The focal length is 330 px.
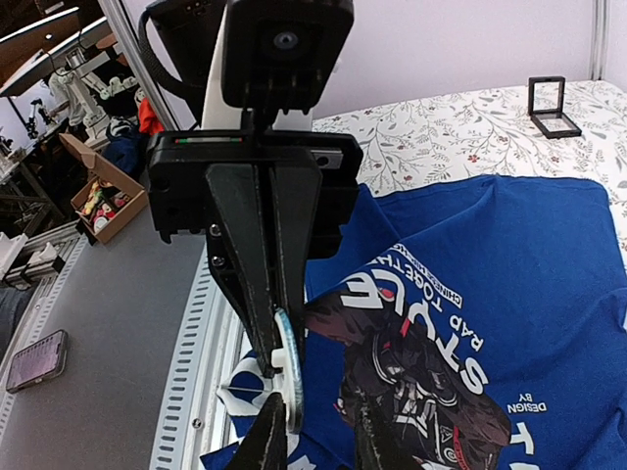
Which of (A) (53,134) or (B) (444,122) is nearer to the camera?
(B) (444,122)

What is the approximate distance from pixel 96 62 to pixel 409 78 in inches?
29.62

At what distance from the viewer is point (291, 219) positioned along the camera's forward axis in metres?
0.12

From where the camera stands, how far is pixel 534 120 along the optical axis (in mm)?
452

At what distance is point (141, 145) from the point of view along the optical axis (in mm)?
706

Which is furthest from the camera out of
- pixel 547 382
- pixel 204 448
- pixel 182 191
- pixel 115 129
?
pixel 115 129

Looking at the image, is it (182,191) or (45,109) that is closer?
(182,191)

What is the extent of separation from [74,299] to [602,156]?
2.884 feet

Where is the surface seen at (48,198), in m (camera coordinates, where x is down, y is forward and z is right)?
(-0.349, 2.567, -2.645)

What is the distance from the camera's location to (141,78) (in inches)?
23.61

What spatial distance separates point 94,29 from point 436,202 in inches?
32.69

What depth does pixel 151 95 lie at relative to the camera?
631 millimetres

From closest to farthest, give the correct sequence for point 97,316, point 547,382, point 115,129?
point 547,382
point 97,316
point 115,129

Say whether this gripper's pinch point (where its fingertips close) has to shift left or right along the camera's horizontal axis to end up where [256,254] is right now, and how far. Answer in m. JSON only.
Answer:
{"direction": "left", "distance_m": 0.022}

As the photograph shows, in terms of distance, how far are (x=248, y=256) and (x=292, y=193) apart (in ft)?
0.10

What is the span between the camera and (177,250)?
1.543ft

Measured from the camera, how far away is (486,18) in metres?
0.52

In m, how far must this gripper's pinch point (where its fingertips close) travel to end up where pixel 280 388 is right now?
0.02

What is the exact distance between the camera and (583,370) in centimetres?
20.2

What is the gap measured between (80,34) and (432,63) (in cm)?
80.9

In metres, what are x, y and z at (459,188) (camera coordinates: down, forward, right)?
(-0.057, 0.394, 0.183)

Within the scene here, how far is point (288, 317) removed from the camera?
10.8 centimetres

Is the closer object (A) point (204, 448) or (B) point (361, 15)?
(A) point (204, 448)

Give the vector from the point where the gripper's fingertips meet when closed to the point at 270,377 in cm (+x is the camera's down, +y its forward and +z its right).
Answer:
(-0.2, 1.5, -1.7)

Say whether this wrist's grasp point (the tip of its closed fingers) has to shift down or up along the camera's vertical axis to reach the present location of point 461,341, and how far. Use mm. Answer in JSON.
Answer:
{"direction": "down", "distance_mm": 38}

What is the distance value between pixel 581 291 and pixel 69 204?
150.91 inches

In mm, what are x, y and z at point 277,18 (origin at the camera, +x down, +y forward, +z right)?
(-59, 78, -10)
